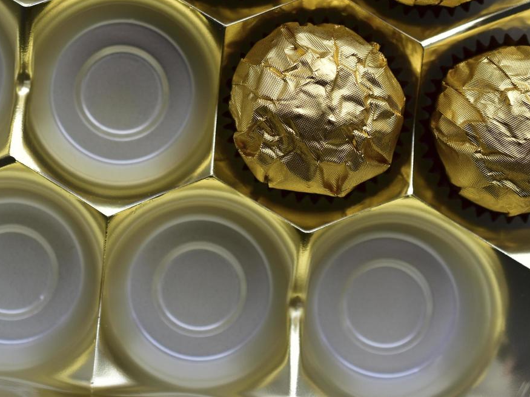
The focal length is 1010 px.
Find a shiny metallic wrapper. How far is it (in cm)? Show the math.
Pixel: (315, 109)
Endpoints: (254, 46), (380, 172)
Apparent size = sqrt((380 - 254)^2 + (172 - 46)^2) = 178 px
True size: about 3.1 cm
Depth = focal length * true size / apparent size = 1010 * 3.1 / 178 = 17.6 cm
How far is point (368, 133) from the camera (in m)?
0.17
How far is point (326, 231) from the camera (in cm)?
19.3
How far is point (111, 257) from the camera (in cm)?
19.5
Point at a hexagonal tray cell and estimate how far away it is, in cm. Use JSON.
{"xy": [121, 90], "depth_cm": 20.2}
